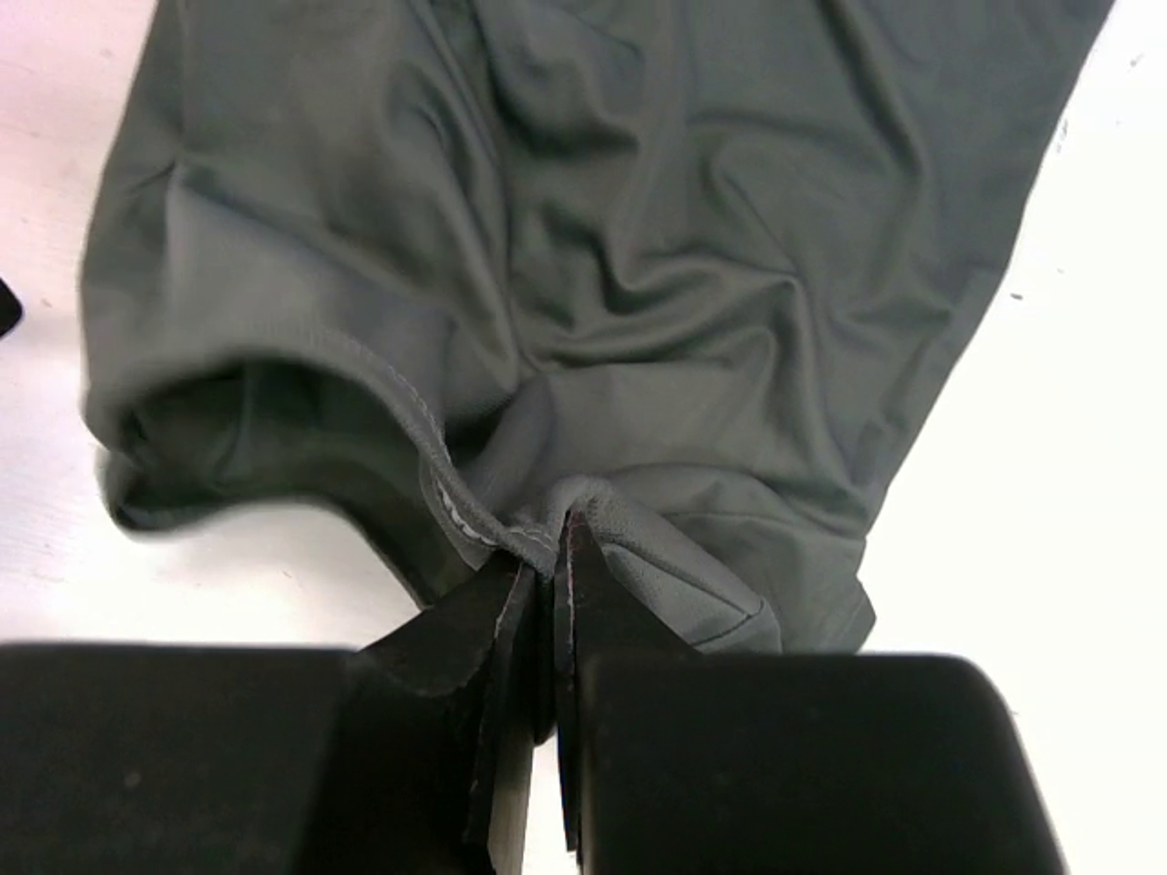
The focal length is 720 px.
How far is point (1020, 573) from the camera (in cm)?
29.6
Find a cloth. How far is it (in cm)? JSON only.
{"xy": [456, 272], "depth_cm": 26.3}
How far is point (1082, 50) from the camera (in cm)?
29.3
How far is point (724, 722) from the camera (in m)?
0.03
